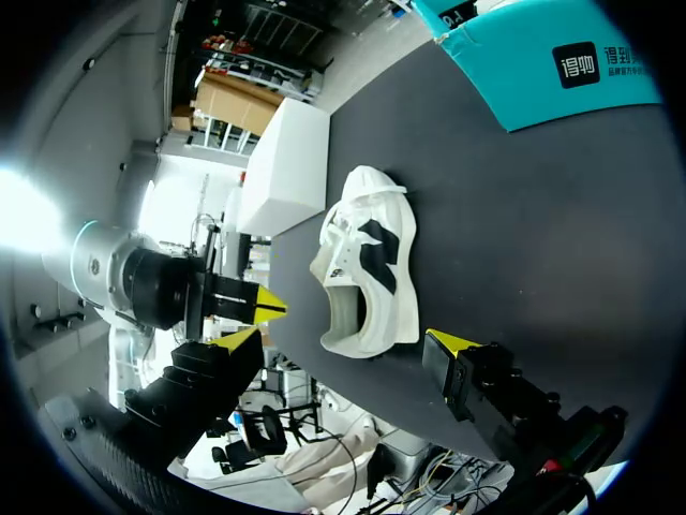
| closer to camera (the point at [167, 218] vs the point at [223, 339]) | The point at [223, 339] |
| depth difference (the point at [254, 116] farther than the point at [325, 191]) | 224.8 cm |
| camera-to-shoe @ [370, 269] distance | 26.5 cm |
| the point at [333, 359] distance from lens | 43.1 cm |
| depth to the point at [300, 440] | 190.5 cm |
